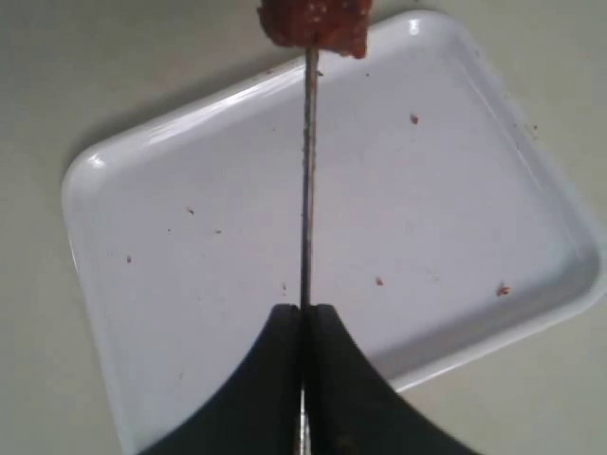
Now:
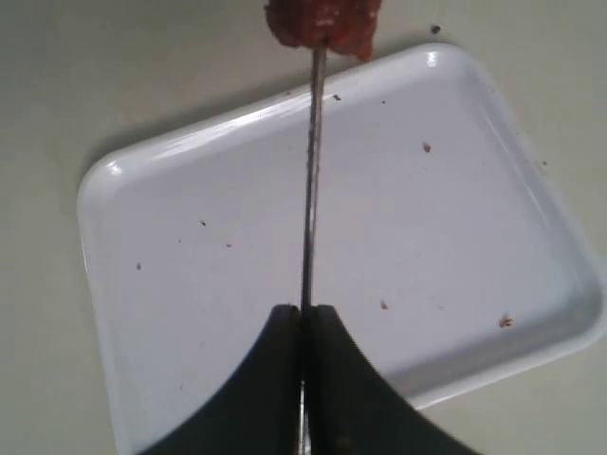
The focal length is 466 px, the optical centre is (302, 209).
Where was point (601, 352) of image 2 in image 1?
[600, 314]
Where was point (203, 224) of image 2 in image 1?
[191, 212]
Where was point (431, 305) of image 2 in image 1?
[426, 279]
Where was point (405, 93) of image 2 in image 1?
[390, 64]
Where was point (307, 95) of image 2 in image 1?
[289, 73]
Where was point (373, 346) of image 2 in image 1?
[370, 323]
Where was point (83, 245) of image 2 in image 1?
[72, 240]
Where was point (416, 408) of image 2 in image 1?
[417, 381]
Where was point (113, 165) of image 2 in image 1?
[95, 158]
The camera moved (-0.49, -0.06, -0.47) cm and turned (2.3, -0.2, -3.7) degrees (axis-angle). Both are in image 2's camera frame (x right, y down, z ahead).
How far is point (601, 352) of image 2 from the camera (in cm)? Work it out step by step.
Match in image 1: (600, 314)
Lens distortion: small
Corrected for the turn = (600, 314) rotated by (-2.3, 0.2, 3.7) degrees = (597, 354)
Disparity in x = 597 - 601 = -4 px, too small to triangulate
Depth by eye ≈ 23.0 cm
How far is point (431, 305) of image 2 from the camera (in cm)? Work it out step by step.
Match in image 1: (426, 279)
Lens distortion: small
Corrected for the turn = (426, 279) rotated by (-2.3, 0.2, 3.7) degrees = (423, 306)
Disparity in x = 423 - 431 = -8 px, too small to triangulate
Depth by eye ≈ 24.7 cm
